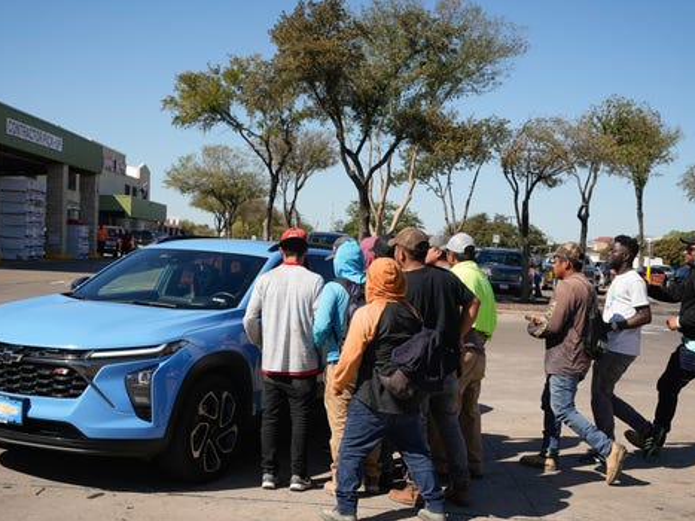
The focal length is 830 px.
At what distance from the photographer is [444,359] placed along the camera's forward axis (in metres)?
4.89

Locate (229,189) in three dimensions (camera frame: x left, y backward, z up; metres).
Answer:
(10.40, -73.42, 6.25)

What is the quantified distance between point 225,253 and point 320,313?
1.59 metres

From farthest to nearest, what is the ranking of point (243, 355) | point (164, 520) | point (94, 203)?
1. point (94, 203)
2. point (243, 355)
3. point (164, 520)

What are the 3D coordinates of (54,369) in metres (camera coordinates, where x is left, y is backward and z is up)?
(1.75, -4.93, -0.65)

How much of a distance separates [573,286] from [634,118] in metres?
32.9

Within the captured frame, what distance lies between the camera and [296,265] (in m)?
5.60

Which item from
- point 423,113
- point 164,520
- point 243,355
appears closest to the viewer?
point 164,520

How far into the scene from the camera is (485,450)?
6.98 meters

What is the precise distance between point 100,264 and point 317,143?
64.4ft

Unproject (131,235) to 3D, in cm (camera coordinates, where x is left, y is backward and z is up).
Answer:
(1341, -5149, 152)

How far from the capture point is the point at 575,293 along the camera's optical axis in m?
6.11

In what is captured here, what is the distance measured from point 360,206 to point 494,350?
14.8m

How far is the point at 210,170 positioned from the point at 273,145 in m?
26.7

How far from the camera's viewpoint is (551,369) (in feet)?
20.1

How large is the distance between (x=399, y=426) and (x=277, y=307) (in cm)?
118

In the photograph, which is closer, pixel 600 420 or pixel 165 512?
pixel 165 512

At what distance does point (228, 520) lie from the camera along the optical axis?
190 inches

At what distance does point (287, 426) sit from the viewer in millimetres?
7687

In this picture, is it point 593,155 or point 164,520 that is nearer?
point 164,520

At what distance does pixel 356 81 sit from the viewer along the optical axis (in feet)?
87.8

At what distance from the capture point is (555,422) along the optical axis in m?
6.28

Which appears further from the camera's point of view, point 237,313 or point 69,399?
point 237,313
